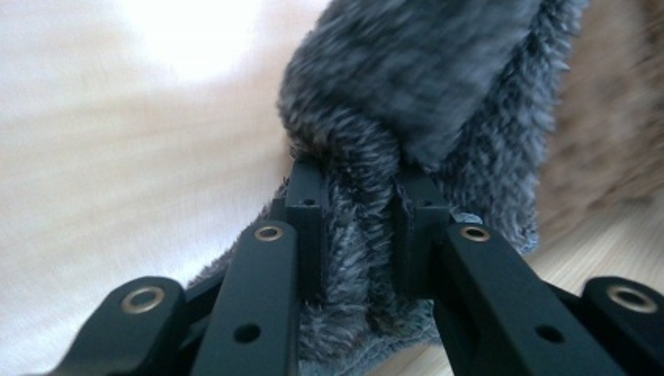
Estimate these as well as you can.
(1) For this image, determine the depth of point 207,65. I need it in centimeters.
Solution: 22.4 cm
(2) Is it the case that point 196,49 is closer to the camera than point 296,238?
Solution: No
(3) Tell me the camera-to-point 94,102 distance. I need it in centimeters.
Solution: 19.2 cm
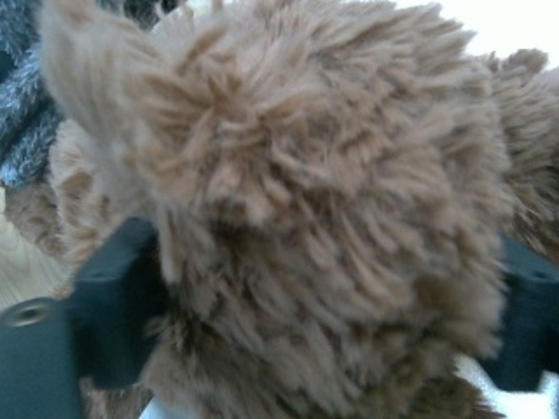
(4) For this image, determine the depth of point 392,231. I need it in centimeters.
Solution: 7.0 cm
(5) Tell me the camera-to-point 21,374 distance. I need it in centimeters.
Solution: 5.2 cm
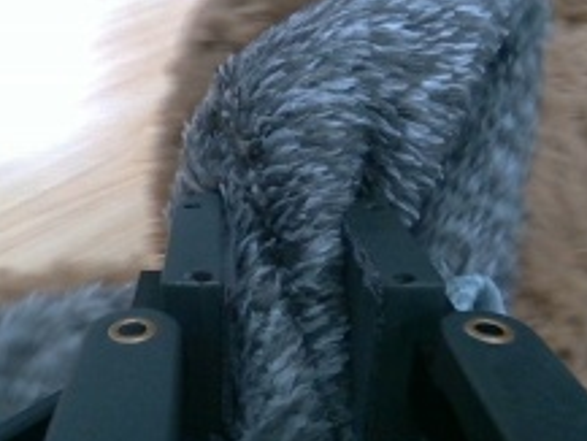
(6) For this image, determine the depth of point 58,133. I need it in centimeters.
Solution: 27.8 cm
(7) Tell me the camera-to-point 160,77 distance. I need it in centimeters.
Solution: 31.2 cm
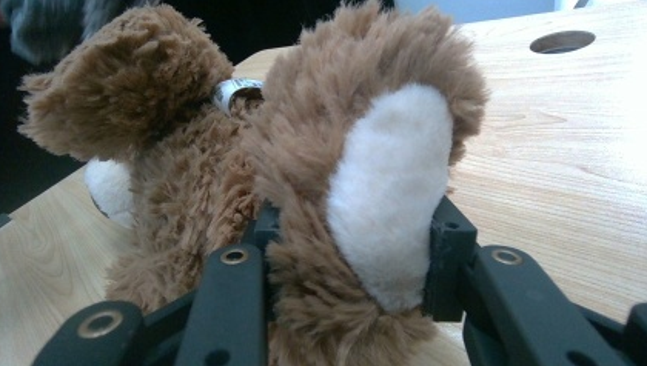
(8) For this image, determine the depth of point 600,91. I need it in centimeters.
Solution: 24.4 cm
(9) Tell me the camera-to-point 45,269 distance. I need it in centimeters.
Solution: 30.8 cm
